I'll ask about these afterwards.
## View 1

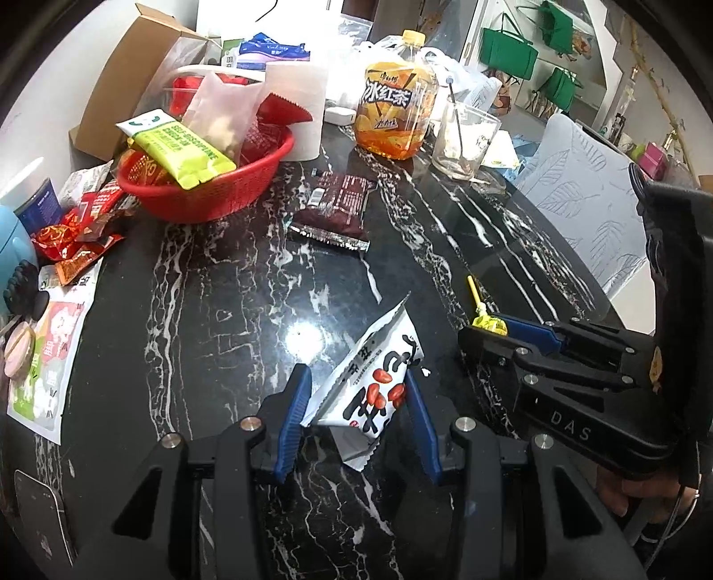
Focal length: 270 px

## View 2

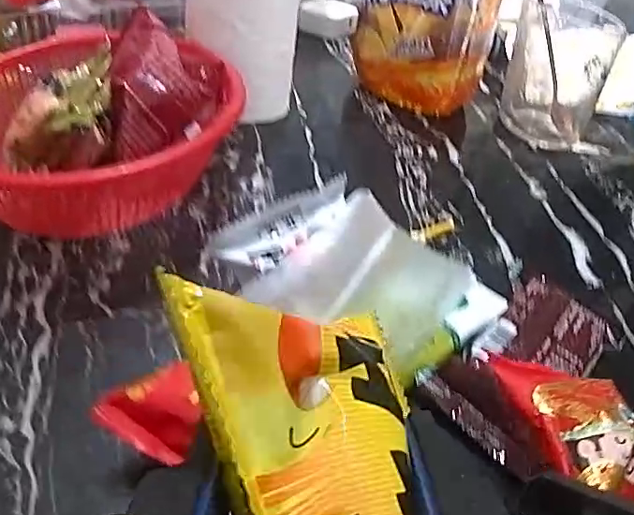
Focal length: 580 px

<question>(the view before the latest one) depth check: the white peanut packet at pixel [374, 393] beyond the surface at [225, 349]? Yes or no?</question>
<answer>No</answer>
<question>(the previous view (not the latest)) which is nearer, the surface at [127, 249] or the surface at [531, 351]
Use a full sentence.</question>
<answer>In the depth comparison of the surface at [127, 249] and the surface at [531, 351], the closer one is the surface at [531, 351].</answer>
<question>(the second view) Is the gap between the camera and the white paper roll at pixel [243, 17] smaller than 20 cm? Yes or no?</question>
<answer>No</answer>
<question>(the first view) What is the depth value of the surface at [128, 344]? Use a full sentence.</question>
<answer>Measured from the camera, the surface at [128, 344] is 13.4 cm away.</answer>
